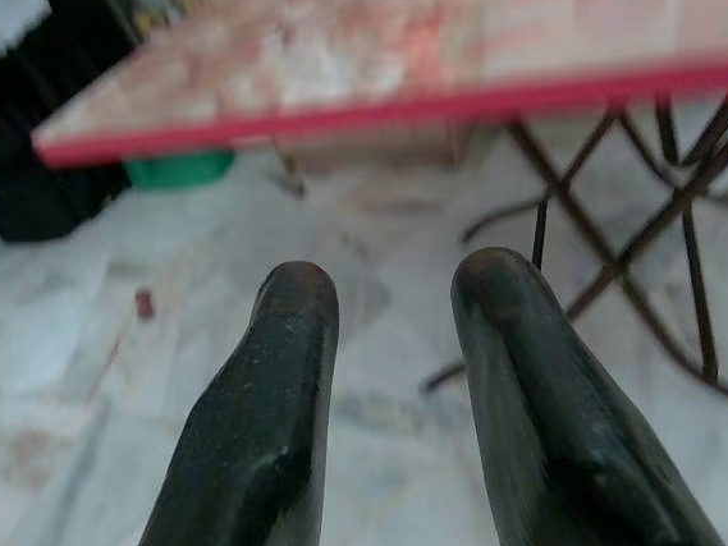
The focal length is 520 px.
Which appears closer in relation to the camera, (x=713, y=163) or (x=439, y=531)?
(x=713, y=163)

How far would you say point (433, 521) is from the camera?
0.812 meters

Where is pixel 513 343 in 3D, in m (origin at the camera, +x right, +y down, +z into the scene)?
(0.021, 0.010, 0.074)

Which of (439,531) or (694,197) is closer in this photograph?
(694,197)

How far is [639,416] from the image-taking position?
0.063 meters

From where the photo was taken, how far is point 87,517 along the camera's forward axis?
3.243ft

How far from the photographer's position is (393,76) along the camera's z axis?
30.6 cm

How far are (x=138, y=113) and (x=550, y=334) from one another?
40.2 cm

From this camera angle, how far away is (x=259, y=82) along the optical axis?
36.4 cm

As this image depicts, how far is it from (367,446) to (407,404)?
0.106 meters

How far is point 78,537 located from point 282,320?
3.700 feet

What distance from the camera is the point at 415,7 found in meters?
0.385

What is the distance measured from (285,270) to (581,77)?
207mm

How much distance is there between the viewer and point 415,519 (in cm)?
82.1

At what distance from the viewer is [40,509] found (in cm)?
103.1

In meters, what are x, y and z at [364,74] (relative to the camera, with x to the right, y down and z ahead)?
(0.000, -0.123, 0.321)

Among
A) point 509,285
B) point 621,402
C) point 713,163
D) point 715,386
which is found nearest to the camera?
point 621,402

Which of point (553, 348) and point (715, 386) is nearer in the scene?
point (553, 348)

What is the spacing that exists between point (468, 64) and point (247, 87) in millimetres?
161

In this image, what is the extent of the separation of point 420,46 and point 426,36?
0.58 inches

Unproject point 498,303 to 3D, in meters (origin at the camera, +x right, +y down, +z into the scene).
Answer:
(0.022, 0.005, 0.086)

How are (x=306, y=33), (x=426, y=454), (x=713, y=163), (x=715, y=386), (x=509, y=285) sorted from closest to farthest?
(x=509, y=285), (x=306, y=33), (x=713, y=163), (x=715, y=386), (x=426, y=454)

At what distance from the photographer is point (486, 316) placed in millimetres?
85
